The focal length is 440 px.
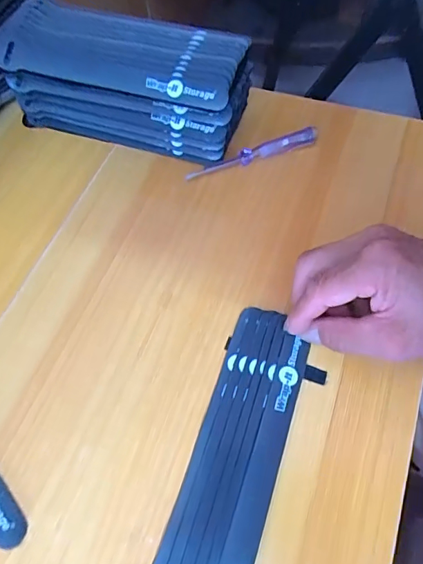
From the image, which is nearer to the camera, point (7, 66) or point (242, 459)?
point (242, 459)

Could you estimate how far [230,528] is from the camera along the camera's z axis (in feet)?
0.83

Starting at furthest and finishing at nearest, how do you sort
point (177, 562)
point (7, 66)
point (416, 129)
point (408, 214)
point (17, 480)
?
point (408, 214), point (416, 129), point (7, 66), point (17, 480), point (177, 562)

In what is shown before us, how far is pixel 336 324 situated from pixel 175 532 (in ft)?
0.52

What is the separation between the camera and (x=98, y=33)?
1.197 ft

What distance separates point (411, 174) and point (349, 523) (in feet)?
1.14

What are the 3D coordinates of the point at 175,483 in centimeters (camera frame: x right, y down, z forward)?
(-2.2, 12.5, 27.1)

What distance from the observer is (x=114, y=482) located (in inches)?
10.74

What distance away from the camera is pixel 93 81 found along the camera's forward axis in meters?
0.36

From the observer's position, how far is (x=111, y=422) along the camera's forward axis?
28.9cm

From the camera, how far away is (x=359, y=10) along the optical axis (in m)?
0.85

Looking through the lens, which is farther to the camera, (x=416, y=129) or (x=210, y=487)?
(x=416, y=129)

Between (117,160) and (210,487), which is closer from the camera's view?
(210,487)

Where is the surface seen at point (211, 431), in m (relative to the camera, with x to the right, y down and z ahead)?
(0.000, 0.097, 0.284)

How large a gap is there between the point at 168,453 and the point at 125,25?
13.12 inches

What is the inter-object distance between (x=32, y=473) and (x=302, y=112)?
1.279ft

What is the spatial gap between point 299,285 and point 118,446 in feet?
0.52

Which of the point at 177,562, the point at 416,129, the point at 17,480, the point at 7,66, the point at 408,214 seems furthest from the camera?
the point at 408,214

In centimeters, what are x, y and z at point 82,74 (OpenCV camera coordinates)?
(-10.4, -16.7, 36.3)

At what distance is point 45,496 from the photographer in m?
0.27

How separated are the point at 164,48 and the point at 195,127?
65 mm

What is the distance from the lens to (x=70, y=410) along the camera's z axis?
294 mm

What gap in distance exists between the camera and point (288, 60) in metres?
1.09
